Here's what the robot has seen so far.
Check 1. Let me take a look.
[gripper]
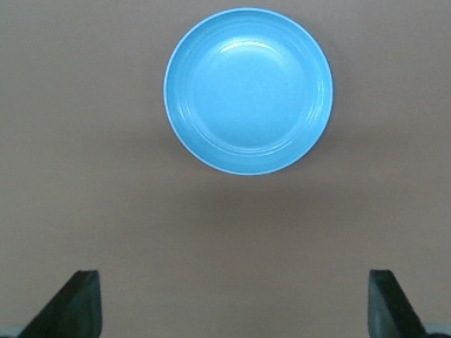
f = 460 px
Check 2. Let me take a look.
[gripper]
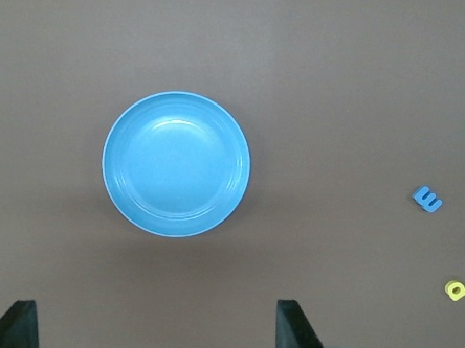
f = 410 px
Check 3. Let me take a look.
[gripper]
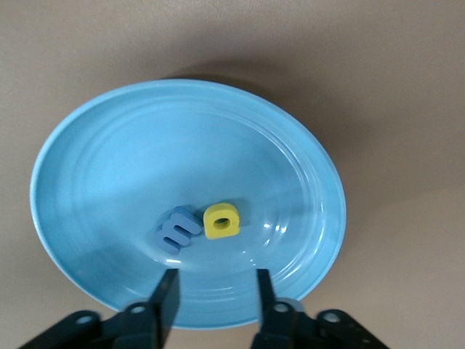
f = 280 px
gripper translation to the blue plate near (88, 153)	left by 0.078 metres, up by 0.076 metres, forward by 0.010 metres
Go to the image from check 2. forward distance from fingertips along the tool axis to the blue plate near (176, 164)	0.399 metres
